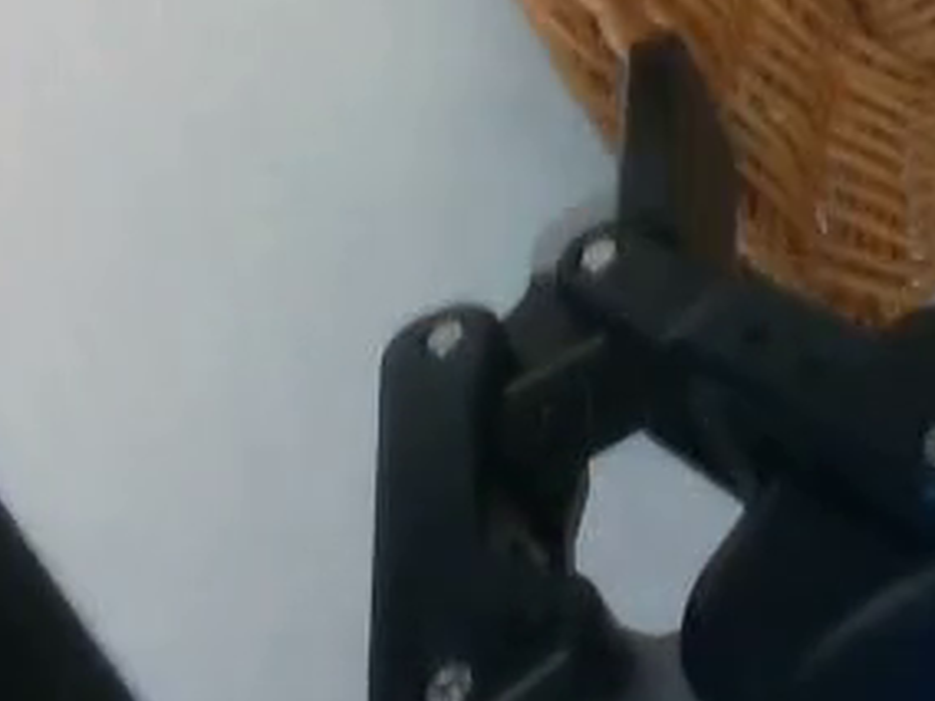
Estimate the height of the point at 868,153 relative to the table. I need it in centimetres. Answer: 2.8 cm
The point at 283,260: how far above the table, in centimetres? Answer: 0.0 cm
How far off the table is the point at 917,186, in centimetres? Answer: 2.8 cm
